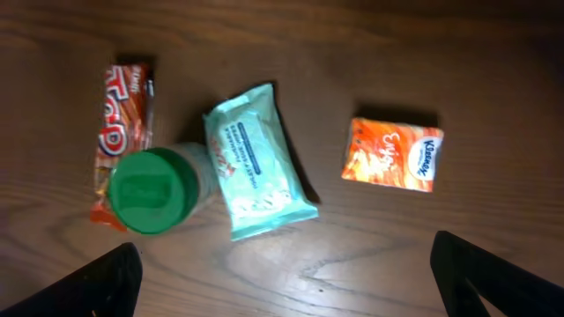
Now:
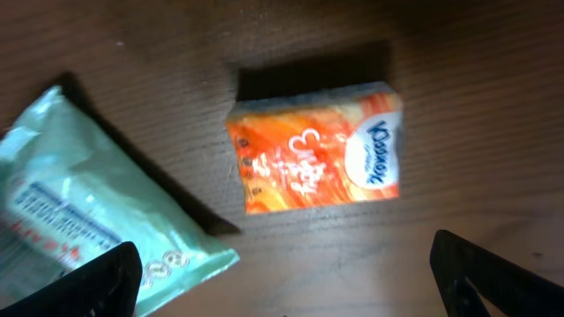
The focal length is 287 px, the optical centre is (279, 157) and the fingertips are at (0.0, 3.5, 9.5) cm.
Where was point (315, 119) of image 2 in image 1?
[399, 129]
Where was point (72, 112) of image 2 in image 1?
[272, 97]
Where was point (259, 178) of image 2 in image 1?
[360, 153]
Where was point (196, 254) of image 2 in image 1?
[297, 198]
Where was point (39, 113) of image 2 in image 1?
[258, 91]
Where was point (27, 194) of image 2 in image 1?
[233, 127]
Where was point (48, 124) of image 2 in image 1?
[260, 97]
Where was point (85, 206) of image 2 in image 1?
[254, 145]
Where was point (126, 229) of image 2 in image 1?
[269, 166]
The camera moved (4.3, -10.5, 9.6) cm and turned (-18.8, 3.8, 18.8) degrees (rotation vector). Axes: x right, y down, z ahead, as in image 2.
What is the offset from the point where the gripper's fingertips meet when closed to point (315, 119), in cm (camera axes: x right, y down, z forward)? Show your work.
In image 1: (399, 129)
Lens distortion: small
With the camera's turn undone = (399, 129) rotated by (18.8, -3.8, -18.8) degrees = (357, -9)
Shift in y = -9 - 119 = -128 px
Pixels from centre = -9 - 157 = -166 px
Depth = (focal length * move down - pixels from centre * move ahead) / shift = (287 * (-10.5) - (-166) * 9.6) / (-128) = (-3013.5 - (-1593.6)) / (-128) = -1419.9 / (-128) = 11.1 cm
Right of the camera = (x - centre x) * depth / focal length = (315 - 279) * 11.1 / 287 = 1.4 cm
Down from the camera = (y - centre y) * depth / focal length = (119 - 157) * 11.1 / 287 = -1.5 cm
Offset = (right, down, depth) - fingertips = (1.4, -1.5, 11.1) - (0.0, 3.5, 9.5) = (1.4, -5.0, 1.6) cm
If I closed now, would that point be between the fingertips? no
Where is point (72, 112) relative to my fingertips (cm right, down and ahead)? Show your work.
In image 1: (272, 97)
Lens distortion: small
With the camera's turn undone = (272, 97) rotated by (18.8, -3.8, -18.8) degrees = (212, -2)
Shift in x = 212 - 72 = 140 px
Pixels from centre = 212 - 279 = -67 px
Depth = (focal length * move right - pixels from centre * move ahead) / shift = (287 * 4.3 - (-67) * 9.6) / 140 = (1234.1 - (-643.2)) / 140 = 1877.3 / 140 = 13.4 cm
Right of the camera = (x - centre x) * depth / focal length = (72 - 279) * 13.4 / 287 = -9.7 cm
Down from the camera = (y - centre y) * depth / focal length = (112 - 157) * 13.4 / 287 = -2.1 cm
Offset = (right, down, depth) - fingertips = (-9.7, -2.1, 13.4) - (0.0, 3.5, 9.5) = (-9.7, -5.6, 3.9) cm
If I closed now, would that point be between the fingertips? no
